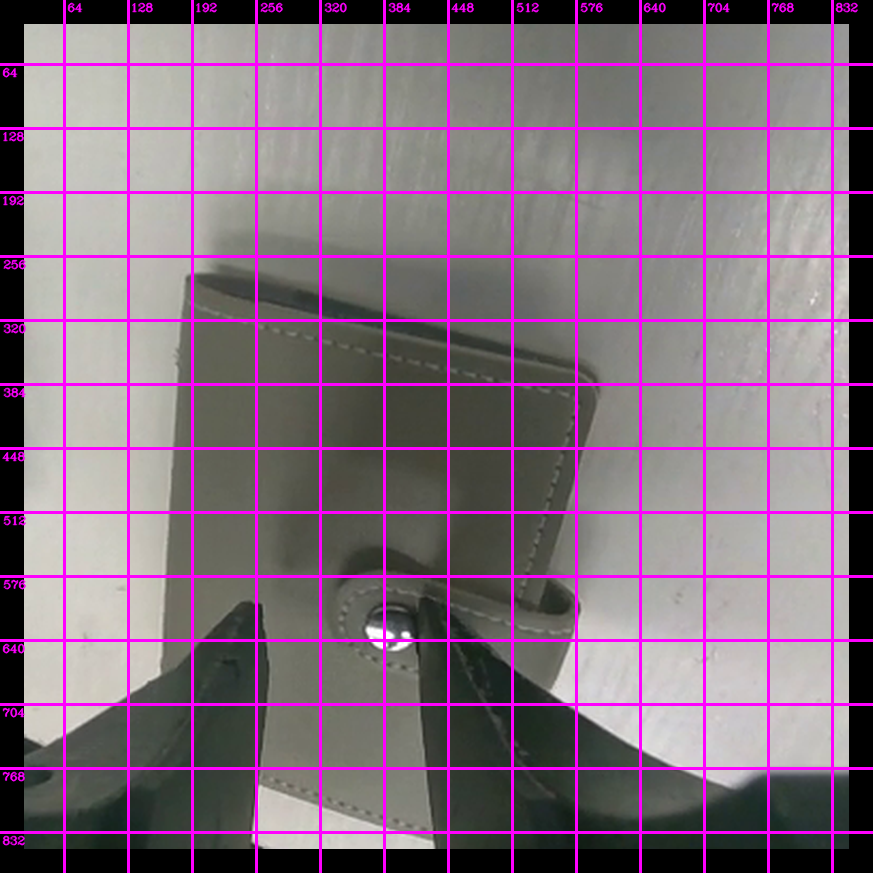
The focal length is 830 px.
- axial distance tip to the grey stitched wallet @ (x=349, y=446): 21mm
